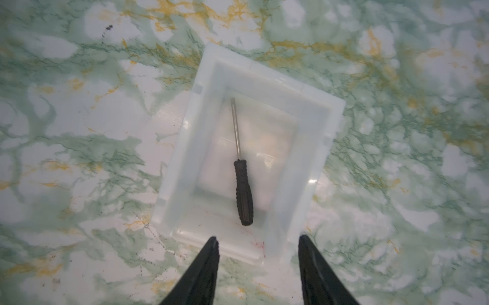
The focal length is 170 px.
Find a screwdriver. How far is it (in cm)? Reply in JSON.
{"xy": [242, 185], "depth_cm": 19.9}
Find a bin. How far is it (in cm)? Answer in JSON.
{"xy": [177, 163], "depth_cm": 13.0}
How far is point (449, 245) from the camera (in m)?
0.244
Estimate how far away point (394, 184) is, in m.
0.230
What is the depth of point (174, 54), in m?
0.197
